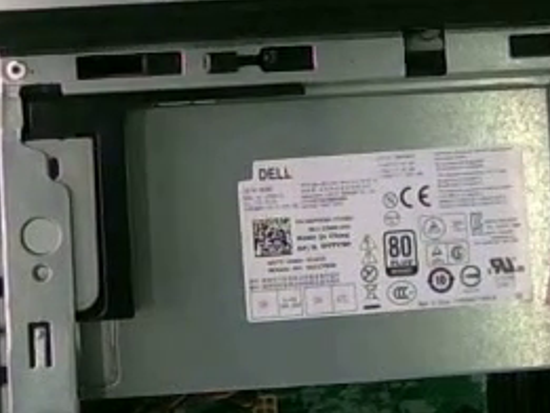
1. What distance separates the spot at (439, 392) from the camera?
Options: 72.1 centimetres | 37.8 centimetres
37.8 centimetres
2. The spot at (127, 26) or the spot at (256, 401): which one is farther away from the camera?
Options: the spot at (127, 26) | the spot at (256, 401)
the spot at (256, 401)
3. Check if the spot at (133, 407) is closer to camera than the spot at (504, 163).
Options: No | Yes
No
4. Please verify whether the lens is less than 40 centimetres from the spot at (62, 72).
Options: No | Yes
Yes
5. Estimate depth: the spot at (317, 253).
Options: 11.6 centimetres | 22.5 centimetres | 43.3 centimetres | 6.0 centimetres
22.5 centimetres
6. If you measured straight from the spot at (127, 26) to the spot at (504, 163) with a ruler, what would you get?
Options: 10.6 centimetres | 19.8 centimetres | 5.7 centimetres
10.6 centimetres
